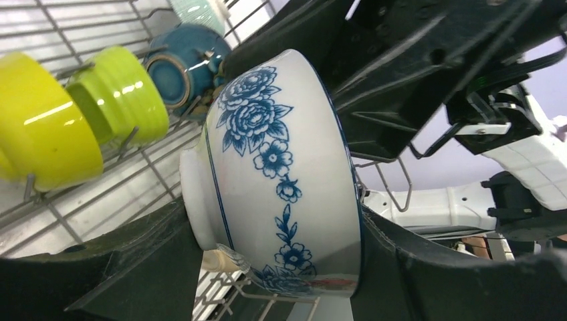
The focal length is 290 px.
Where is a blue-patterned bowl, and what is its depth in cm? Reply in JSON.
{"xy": [270, 196], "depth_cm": 9.2}
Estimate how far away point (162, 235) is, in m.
0.09
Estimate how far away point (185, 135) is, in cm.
42.7
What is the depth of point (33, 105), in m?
0.19
